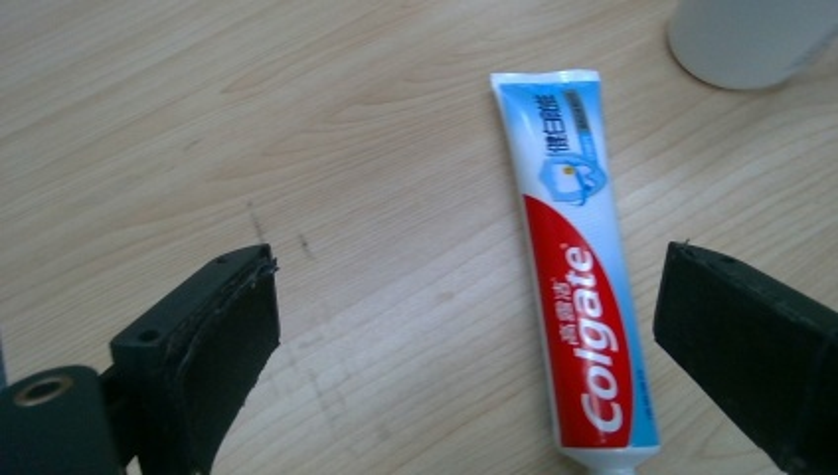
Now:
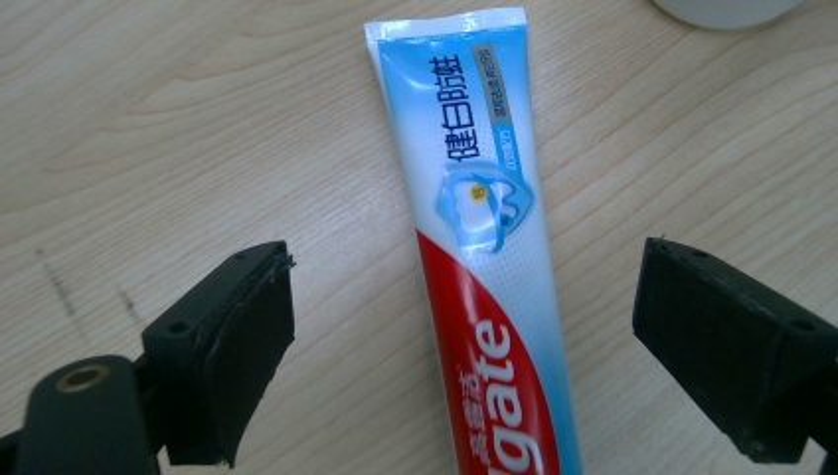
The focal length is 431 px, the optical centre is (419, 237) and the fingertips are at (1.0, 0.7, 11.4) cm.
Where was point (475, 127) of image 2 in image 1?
[566, 133]
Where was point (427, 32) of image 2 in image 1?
[533, 81]
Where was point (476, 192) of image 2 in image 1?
[567, 170]
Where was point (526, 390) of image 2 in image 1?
[604, 295]
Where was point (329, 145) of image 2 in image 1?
[457, 149]
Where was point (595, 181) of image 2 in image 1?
[648, 183]
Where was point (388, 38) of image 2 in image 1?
[506, 82]
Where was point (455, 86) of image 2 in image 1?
[552, 110]
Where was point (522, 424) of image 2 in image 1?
[602, 316]
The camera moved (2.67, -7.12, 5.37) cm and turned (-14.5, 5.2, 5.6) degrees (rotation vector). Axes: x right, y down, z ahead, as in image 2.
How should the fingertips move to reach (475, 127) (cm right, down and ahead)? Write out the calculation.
Same point in image 1: (566, 133)
Lens distortion: small
With the camera's turn undone = (566, 133) rotated by (14.5, -5.2, -5.6) degrees = (519, -2)
Disparity in y = -2 - 127 = -129 px
Pixels from centre = -2 - 237 = -239 px
Depth = (focal length · move down - pixels from centre · move ahead) / disparity = (431 · (-7.12) - (-239) · 5.37) / (-129) = (-3068.72 - (-1283.43)) / (-129) = -1785.29 / (-129) = 13.8 cm
Right of the camera = (x - centre x) · depth / focal length = (475 - 419) · 13.8 / 431 = 1.8 cm
Down from the camera = (y - centre y) · depth / focal length = (127 - 237) · 13.8 / 431 = -3.5 cm
Offset = (right, down, depth) - fingertips = (1.8, -3.5, 13.8) - (1.0, 0.7, 11.4) = (0.8, -4.2, 2.4) cm
Between the fingers? no
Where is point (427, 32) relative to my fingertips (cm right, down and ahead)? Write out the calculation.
Same point in image 1: (533, 81)
Lens distortion: small
With the camera's turn undone = (533, 81) rotated by (14.5, -5.2, -5.6) degrees = (482, -64)
Disparity in y = -64 - 32 = -96 px
Pixels from centre = -64 - 237 = -301 px
Depth = (focal length · move down - pixels from centre · move ahead) / disparity = (431 · (-7.12) - (-301) · 5.37) / (-96) = (-3068.72 - (-1616.37)) / (-96) = -1452.35 / (-96) = 15.1 cm
Right of the camera = (x - centre x) · depth / focal length = (427 - 419) · 15.1 / 431 = 0.3 cm
Down from the camera = (y - centre y) · depth / focal length = (32 - 237) · 15.1 / 431 = -7.2 cm
Offset = (right, down, depth) - fingertips = (0.3, -7.2, 15.1) - (1.0, 0.7, 11.4) = (-0.7, -7.9, 3.7) cm
Between the fingers? no
